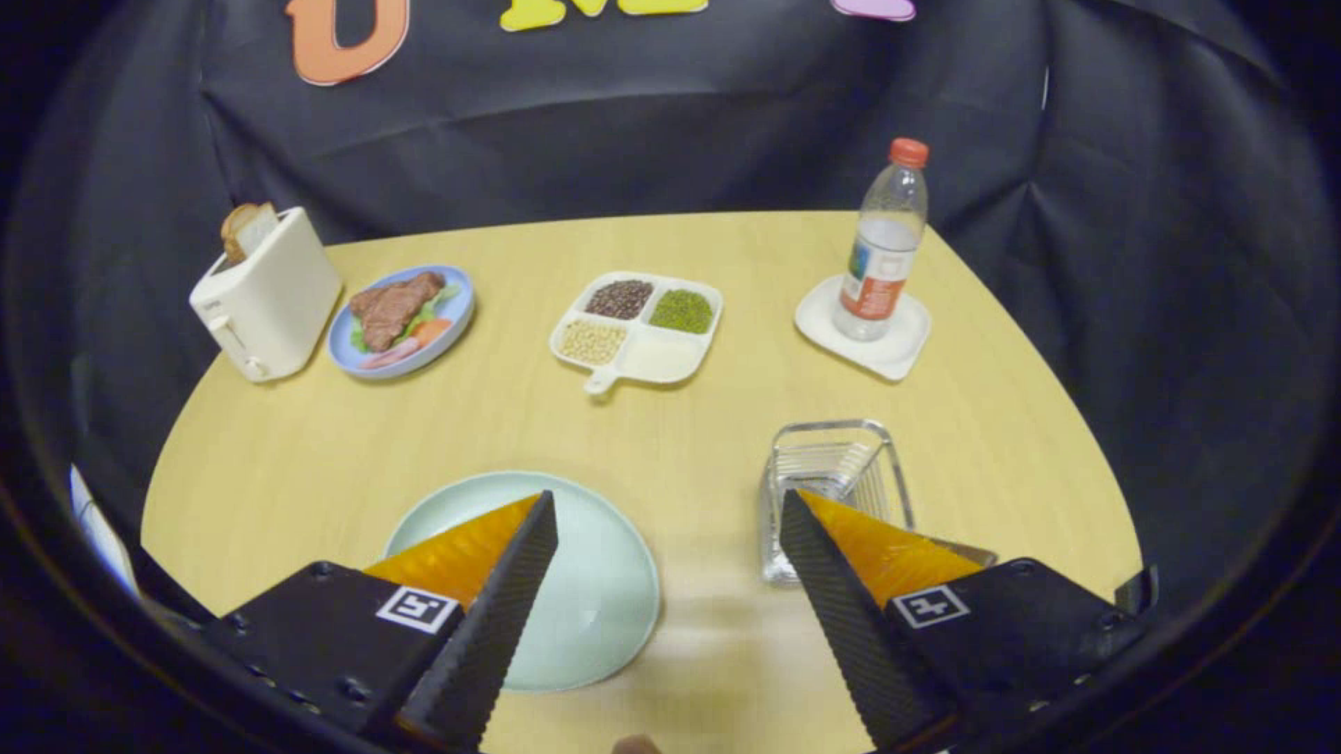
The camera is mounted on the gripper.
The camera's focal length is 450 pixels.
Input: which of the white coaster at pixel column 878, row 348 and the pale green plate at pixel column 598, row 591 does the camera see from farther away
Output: The white coaster.
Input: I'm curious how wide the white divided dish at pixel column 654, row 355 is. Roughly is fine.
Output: Around 0.18 m.
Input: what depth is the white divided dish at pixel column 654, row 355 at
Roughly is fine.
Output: Around 0.42 m.
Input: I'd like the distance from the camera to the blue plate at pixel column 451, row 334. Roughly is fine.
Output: Around 0.43 m.
